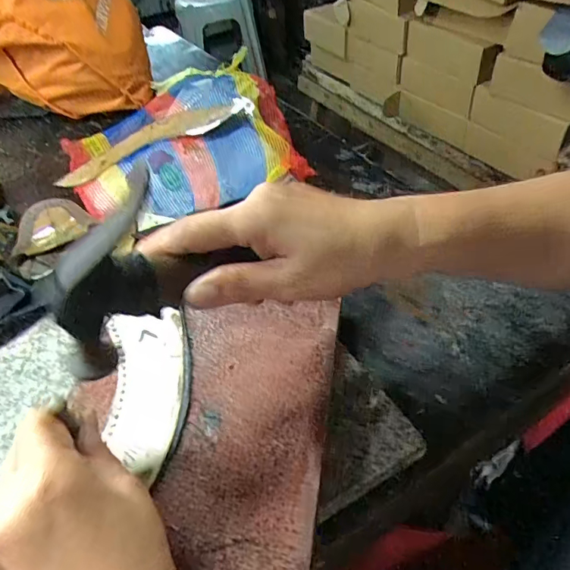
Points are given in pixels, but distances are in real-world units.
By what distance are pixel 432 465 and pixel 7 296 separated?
1.254ft

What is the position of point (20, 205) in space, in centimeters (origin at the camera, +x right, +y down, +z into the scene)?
(-32.5, -9.7, 58.5)

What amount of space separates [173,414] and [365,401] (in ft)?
0.424

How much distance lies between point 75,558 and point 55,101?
69.2 cm

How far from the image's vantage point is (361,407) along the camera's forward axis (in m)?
0.325

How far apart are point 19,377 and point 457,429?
0.334 metres

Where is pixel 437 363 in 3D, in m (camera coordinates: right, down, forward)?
(0.117, 0.060, 0.364)

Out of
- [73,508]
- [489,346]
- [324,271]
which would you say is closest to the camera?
[73,508]

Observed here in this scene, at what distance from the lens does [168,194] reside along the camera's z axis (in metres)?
0.514

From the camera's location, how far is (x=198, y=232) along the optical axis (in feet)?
0.794

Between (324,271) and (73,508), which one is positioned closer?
(73,508)

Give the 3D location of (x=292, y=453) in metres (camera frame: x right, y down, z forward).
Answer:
(0.005, 0.101, 0.285)

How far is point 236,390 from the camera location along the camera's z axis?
0.319 meters

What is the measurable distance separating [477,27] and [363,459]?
85.0 cm

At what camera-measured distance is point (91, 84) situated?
68.9 centimetres

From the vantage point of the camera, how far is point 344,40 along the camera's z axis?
4.066 ft

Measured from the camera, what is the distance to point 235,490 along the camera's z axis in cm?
27.3

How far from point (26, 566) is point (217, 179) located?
39.5 centimetres

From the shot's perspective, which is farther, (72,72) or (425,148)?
(425,148)

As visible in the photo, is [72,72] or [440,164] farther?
[440,164]

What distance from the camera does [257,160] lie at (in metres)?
0.511

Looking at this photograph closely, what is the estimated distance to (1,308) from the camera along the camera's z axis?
41.3 cm

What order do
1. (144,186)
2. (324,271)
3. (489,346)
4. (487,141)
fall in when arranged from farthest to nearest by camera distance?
(487,141)
(144,186)
(489,346)
(324,271)
